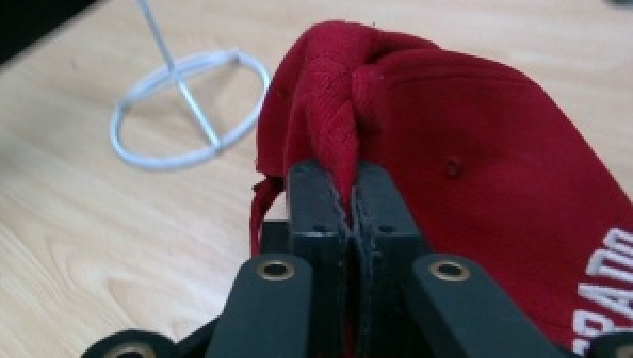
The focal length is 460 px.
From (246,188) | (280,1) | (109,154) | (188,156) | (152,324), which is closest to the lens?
(152,324)

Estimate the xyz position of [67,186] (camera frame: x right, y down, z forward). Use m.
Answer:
(-0.188, 0.006, 0.339)

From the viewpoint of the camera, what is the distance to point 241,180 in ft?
1.012

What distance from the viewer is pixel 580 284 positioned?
198 mm

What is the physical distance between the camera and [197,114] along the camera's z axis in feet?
1.113

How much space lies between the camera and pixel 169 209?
303 millimetres

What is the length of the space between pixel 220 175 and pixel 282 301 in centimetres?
25.9

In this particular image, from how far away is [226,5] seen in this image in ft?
1.608

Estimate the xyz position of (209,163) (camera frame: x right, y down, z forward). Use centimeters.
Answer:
(-7.6, -1.1, 32.6)

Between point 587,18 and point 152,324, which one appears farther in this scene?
point 587,18

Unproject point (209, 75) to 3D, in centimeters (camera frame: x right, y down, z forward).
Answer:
(-9.4, -9.1, 40.3)

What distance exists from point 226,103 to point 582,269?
0.883 ft

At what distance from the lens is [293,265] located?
0.235ft

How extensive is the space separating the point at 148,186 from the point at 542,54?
0.295m

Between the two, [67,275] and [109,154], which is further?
[109,154]

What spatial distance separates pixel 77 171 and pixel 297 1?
266 mm

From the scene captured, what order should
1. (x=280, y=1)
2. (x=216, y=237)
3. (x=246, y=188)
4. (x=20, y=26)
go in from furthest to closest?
1. (x=20, y=26)
2. (x=280, y=1)
3. (x=246, y=188)
4. (x=216, y=237)

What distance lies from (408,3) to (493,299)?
39.8cm

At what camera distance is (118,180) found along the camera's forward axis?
1.094 feet

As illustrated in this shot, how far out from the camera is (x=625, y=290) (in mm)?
197

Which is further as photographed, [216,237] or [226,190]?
[226,190]

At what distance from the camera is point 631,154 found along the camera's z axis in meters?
0.263

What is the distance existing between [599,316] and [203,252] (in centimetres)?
19.9
